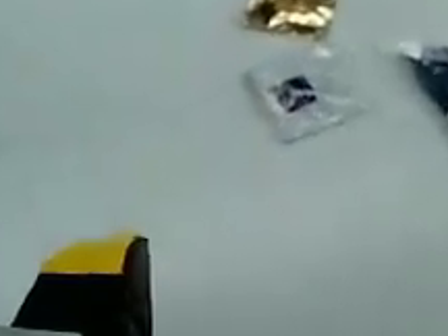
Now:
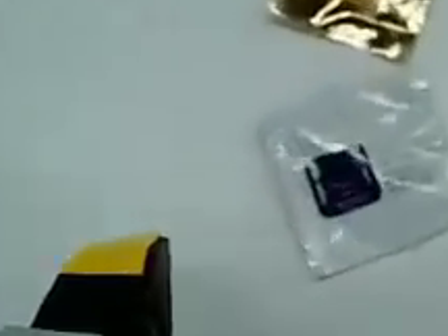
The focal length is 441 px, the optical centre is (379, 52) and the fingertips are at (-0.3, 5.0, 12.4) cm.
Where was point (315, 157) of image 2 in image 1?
[283, 81]
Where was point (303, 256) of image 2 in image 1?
[277, 131]
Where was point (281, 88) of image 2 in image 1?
[253, 56]
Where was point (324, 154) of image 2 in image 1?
[288, 79]
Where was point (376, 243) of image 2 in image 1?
[323, 120]
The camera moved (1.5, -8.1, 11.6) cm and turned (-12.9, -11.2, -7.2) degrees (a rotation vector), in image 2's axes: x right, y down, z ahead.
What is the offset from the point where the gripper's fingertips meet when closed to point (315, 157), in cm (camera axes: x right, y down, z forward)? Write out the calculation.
Match in image 1: (283, 81)
Lens distortion: small
Corrected for the turn = (283, 81) rotated by (12.9, 11.2, 7.2) degrees = (374, -25)
Parallax in y = -25 - 157 = -182 px
Pixels from centre = -25 - 52 = -77 px
Depth = (focal length × move down - pixels from centre × move ahead) / parallax = (441 × (-8.1) - (-77) × 11.6) / (-182) = (-3572.1 - (-893.2)) / (-182) = -2678.9 / (-182) = 14.7 cm
Right of the camera = (x - centre x) × depth / focal length = (315 - 379) × 14.7 / 441 = -2.1 cm
Down from the camera = (y - centre y) × depth / focal length = (157 - 52) × 14.7 / 441 = 3.5 cm
Offset = (right, down, depth) - fingertips = (-2.1, 3.5, 14.7) - (-0.3, 5.0, 12.4) = (-1.8, -1.5, 2.3) cm
Between the fingers? no
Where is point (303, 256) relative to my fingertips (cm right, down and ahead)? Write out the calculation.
Match in image 1: (277, 131)
Lens distortion: noticeable, but triangulation still works here
Corrected for the turn = (277, 131) rotated by (12.9, 11.2, 7.2) degrees = (363, 23)
Parallax in y = 23 - 256 = -233 px
Pixels from centre = 23 - 52 = -29 px
Depth = (focal length × move down - pixels from centre × move ahead) / parallax = (441 × (-8.1) - (-29) × 11.6) / (-233) = (-3572.1 - (-336.4)) / (-233) = -3235.7 / (-233) = 13.9 cm
Right of the camera ≈ -2.6 cm
Down from the camera ≈ 7.0 cm
Offset = (right, down, depth) - fingertips = (-2.6, 7.0, 13.9) - (-0.3, 5.0, 12.4) = (-2.3, 2.0, 1.5) cm
Between the fingers? no
